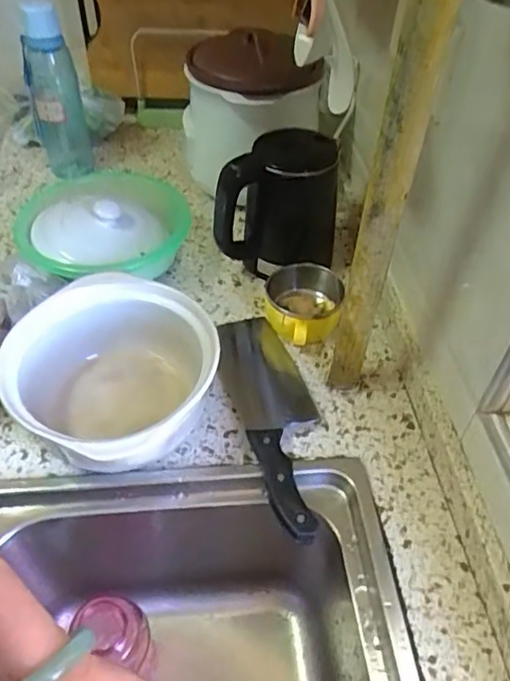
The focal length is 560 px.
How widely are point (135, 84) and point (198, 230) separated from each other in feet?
1.210

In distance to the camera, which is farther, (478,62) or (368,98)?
(368,98)

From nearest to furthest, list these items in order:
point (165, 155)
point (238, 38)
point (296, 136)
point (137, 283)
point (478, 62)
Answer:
point (478, 62), point (137, 283), point (296, 136), point (238, 38), point (165, 155)

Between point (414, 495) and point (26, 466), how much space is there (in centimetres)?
38.7

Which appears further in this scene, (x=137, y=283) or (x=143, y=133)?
(x=143, y=133)

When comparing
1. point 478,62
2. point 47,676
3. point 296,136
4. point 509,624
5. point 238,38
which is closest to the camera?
point 47,676

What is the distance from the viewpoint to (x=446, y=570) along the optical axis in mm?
501

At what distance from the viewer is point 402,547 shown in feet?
1.690

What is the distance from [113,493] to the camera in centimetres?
54.5

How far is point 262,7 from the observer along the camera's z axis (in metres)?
0.891

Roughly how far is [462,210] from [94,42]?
2.434 ft

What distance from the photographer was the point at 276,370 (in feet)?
2.260

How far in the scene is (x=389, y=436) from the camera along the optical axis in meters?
0.595

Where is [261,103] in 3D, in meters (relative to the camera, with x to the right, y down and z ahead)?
(0.008, -0.312, 0.726)

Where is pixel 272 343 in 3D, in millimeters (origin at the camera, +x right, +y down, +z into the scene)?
(22, 4, 695)

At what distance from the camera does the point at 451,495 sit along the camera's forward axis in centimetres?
53.7

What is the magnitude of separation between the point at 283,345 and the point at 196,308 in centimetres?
14.0

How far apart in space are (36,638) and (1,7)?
1081 millimetres

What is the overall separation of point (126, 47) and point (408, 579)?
37.14 inches

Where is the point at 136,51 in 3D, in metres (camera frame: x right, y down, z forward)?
(-0.210, -0.510, 0.970)

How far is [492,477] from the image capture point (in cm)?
49.1

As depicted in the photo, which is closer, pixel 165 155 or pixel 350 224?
pixel 350 224

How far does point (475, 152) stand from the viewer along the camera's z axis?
22.51 inches
